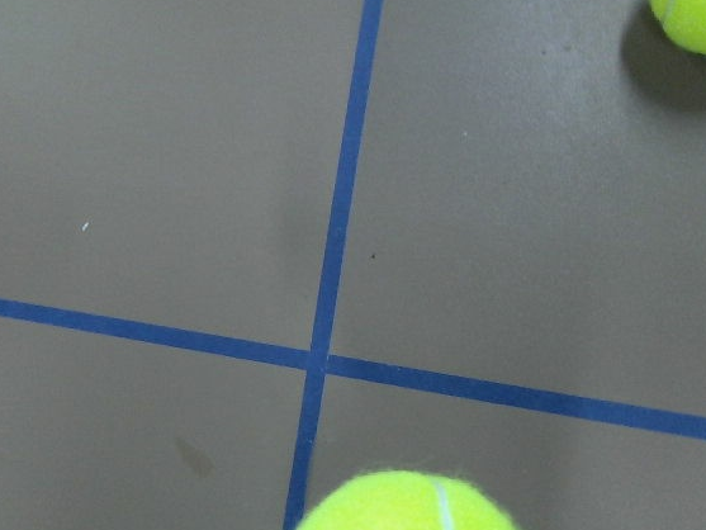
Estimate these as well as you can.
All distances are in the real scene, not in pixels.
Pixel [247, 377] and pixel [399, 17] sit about 0.205m from each other.
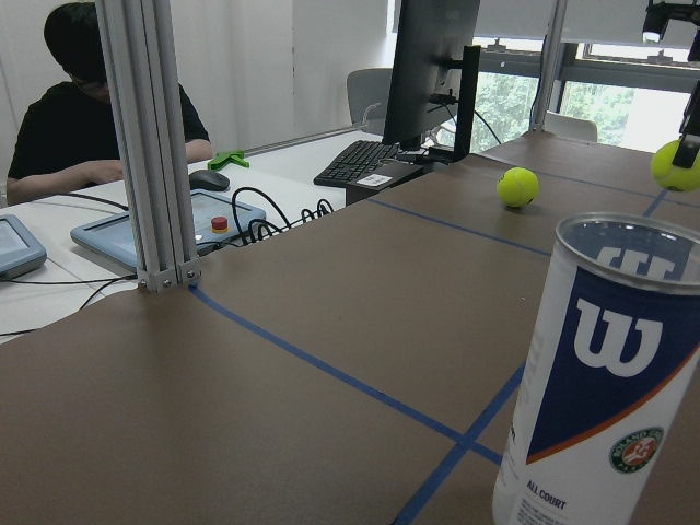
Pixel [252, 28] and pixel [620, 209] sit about 2.025m from each other.
